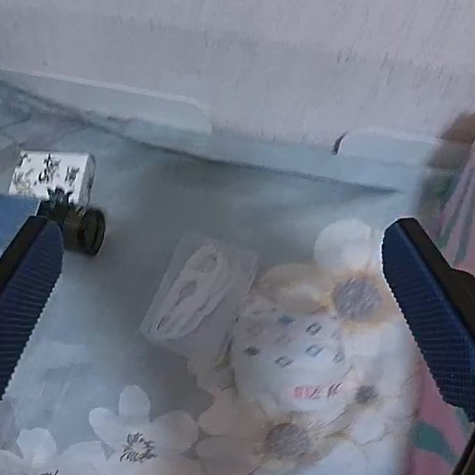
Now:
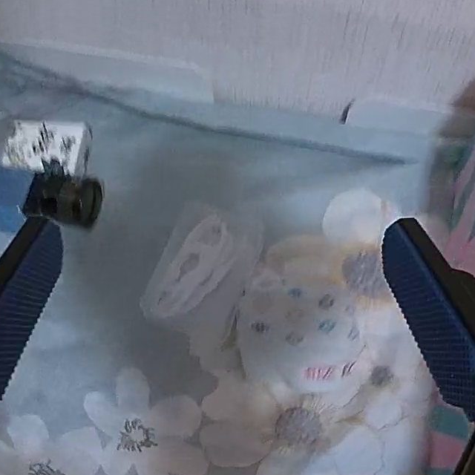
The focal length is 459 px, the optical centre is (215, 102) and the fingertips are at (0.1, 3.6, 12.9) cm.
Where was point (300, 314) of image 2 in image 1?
[289, 340]
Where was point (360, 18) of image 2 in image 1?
[351, 57]
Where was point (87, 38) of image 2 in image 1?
[89, 71]
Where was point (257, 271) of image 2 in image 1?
[250, 298]
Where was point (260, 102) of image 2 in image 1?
[256, 134]
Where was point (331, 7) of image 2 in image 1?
[323, 46]
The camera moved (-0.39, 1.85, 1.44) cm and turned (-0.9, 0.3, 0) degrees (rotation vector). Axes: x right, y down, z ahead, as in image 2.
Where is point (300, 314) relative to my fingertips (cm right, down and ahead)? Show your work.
Same point in image 1: (289, 340)
Lens distortion: too large to triangulate
Estimated depth ≈ 24.9 cm
Right of the camera ≈ 5.0 cm
Down from the camera ≈ 12.6 cm
Offset = (right, down, depth) - fingertips = (5.0, 12.6, 24.9) - (0.1, 3.6, 12.9) = (4.9, 9.0, 12.0) cm
Would the fingertips close on that exact spot? no
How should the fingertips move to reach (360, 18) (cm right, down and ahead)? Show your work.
Same point in image 1: (351, 57)
Lens distortion: too large to triangulate
Estimated depth ≈ 26.6 cm
Right of the camera ≈ 8.8 cm
Down from the camera ≈ -5.1 cm
Offset = (right, down, depth) - fingertips = (8.8, -5.1, 26.6) - (0.1, 3.6, 12.9) = (8.7, -8.7, 13.7) cm
Would the fingertips close on that exact spot? no
